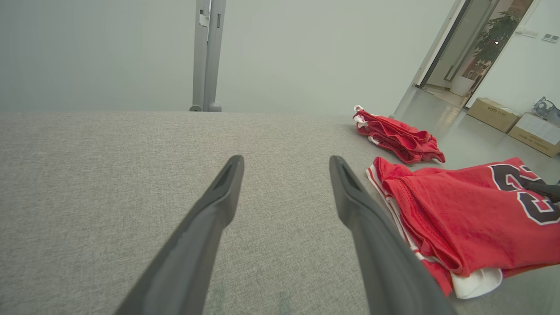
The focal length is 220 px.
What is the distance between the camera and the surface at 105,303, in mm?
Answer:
124 mm
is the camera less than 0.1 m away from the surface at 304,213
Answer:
no
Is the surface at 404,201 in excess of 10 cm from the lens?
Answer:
yes
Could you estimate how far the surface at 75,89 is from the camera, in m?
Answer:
0.485 m
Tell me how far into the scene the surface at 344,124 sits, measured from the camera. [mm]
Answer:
457 mm
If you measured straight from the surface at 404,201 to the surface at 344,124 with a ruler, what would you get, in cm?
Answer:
24.1 cm
